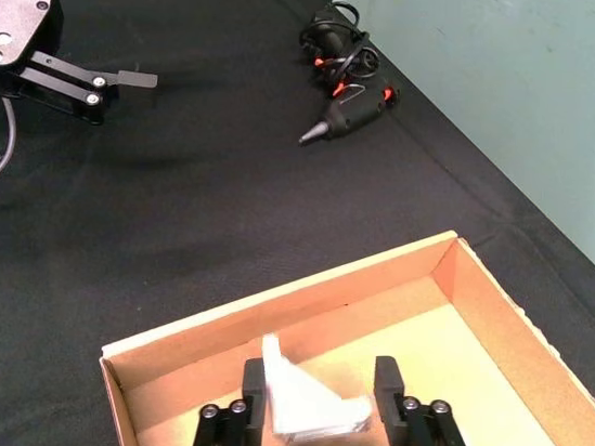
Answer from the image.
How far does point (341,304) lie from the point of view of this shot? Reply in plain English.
It's about 25.4 centimeters away.
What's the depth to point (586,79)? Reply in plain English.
It's about 54.6 centimeters away.
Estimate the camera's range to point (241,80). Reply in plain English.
Roughly 38.2 centimeters from the viewpoint.
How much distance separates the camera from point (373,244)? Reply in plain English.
Close to 29.5 centimeters.
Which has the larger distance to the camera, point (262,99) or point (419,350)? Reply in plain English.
point (262,99)
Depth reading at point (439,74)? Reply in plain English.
75.6 centimeters, roughly.
